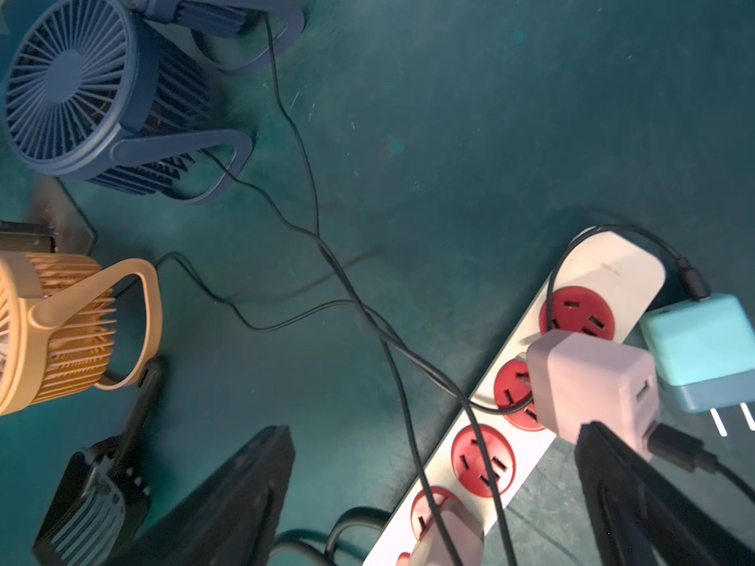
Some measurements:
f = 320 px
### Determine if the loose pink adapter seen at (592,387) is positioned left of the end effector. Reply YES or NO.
NO

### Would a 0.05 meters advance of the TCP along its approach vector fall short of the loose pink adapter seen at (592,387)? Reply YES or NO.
NO

